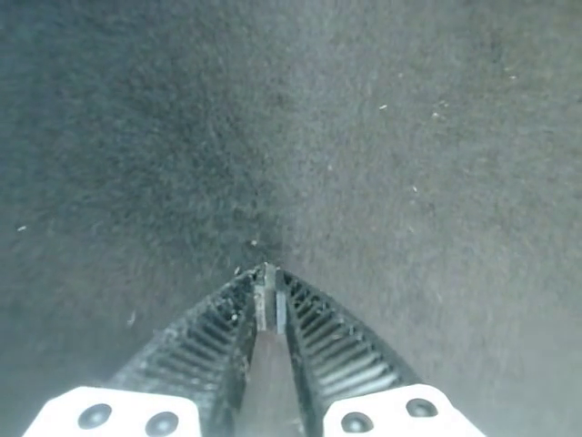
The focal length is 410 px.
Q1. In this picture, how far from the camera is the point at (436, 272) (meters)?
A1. 0.156m

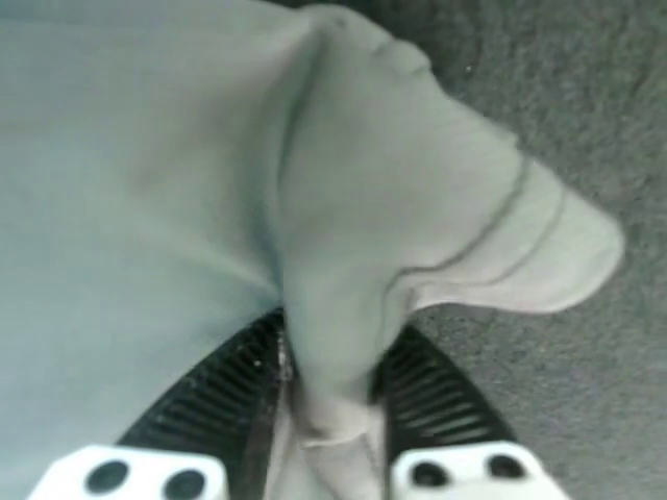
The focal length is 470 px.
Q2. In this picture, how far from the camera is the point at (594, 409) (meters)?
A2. 0.154m

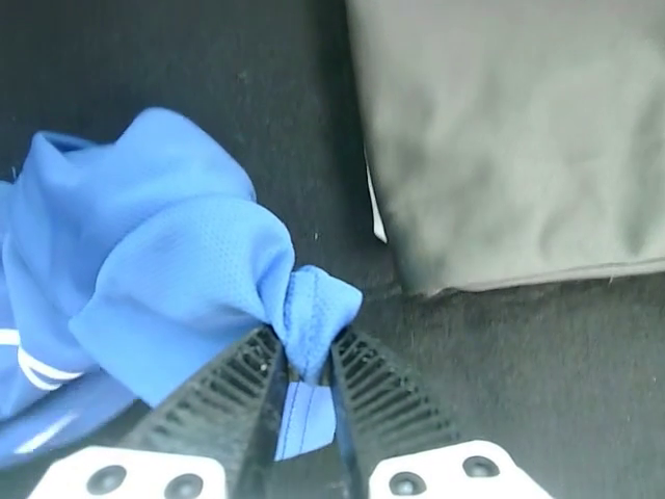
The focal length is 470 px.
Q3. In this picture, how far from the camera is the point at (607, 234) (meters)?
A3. 0.195m

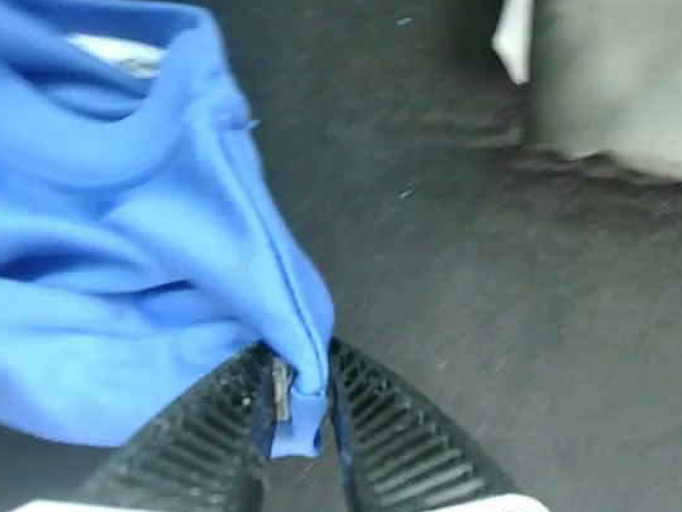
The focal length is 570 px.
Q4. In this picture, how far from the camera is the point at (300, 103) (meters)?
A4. 0.185m

